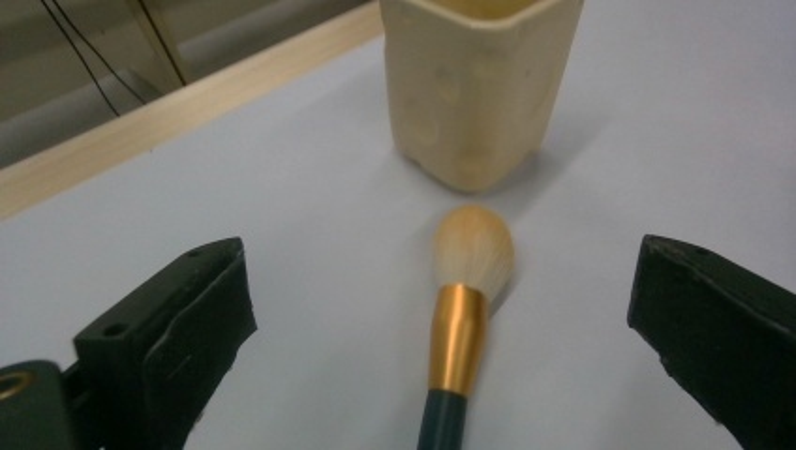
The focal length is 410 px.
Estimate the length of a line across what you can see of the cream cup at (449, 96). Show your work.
True size ≈ 9.5 cm
Opposite edges: (389, 96), (556, 96)
Size in pixels = 556 − 389 = 167 px
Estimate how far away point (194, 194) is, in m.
0.266
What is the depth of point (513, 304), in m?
0.207
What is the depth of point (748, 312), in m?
0.064
